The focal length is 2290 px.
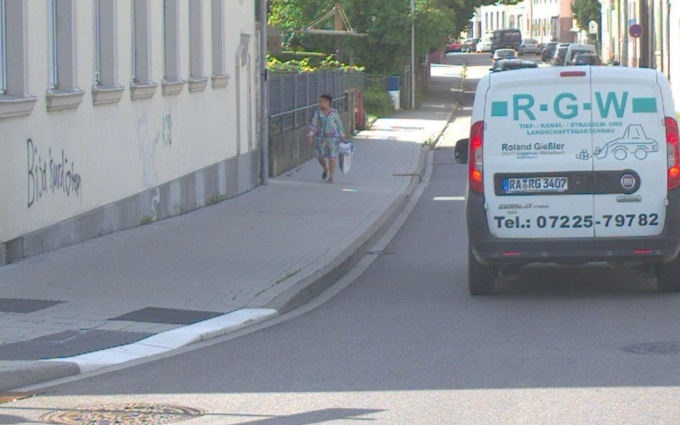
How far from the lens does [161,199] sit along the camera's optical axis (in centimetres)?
2764

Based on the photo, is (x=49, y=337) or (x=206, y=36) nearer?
(x=49, y=337)

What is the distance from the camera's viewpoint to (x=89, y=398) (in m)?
12.1

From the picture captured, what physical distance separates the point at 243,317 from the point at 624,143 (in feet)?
11.2

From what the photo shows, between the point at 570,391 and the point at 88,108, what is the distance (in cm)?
1223

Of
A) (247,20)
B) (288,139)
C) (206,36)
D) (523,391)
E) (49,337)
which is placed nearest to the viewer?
(523,391)

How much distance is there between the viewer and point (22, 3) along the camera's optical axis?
2130 centimetres

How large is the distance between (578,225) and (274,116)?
70.8ft

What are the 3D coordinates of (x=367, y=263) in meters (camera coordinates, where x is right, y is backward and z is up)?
(0.27, -22.41, -0.49)

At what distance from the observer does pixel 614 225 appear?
1771cm

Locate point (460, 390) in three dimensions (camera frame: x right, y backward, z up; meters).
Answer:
(0.64, -12.12, -0.93)

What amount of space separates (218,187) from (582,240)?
15.3 m

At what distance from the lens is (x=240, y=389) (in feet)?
40.6

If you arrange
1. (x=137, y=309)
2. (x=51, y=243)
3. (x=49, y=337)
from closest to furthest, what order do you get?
(x=49, y=337), (x=137, y=309), (x=51, y=243)

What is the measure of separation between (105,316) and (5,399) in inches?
157

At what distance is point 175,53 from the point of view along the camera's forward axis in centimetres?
2886

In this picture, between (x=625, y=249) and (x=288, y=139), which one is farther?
(x=288, y=139)

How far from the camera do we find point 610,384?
12.1 meters

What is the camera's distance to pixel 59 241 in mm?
21954

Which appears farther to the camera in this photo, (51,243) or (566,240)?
(51,243)

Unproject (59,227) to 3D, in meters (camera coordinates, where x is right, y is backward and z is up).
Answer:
(-2.70, -21.99, -0.14)

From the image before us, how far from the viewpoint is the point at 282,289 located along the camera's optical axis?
1830 centimetres

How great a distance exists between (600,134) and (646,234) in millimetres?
847
